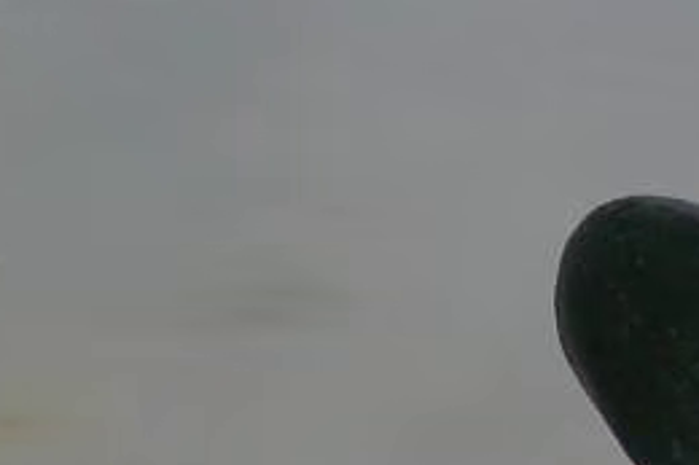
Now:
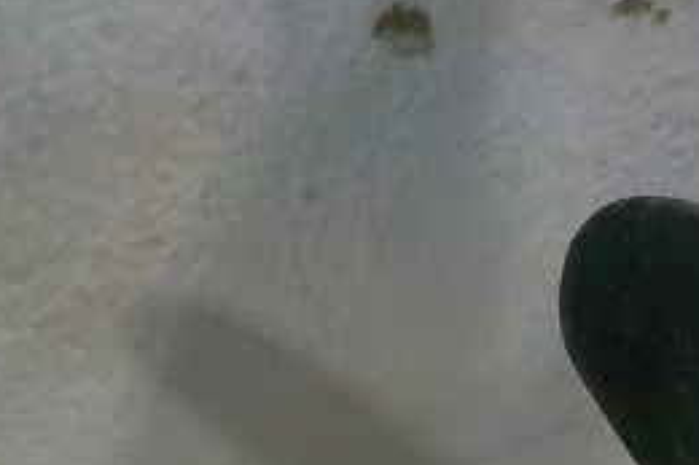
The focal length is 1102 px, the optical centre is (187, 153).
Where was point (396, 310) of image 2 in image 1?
out of view
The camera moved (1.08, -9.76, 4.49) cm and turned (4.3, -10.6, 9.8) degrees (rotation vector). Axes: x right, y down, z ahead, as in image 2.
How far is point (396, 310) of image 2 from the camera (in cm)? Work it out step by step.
In image 1: out of view, so can't triangulate
Estimated depth ≈ 18.3 cm
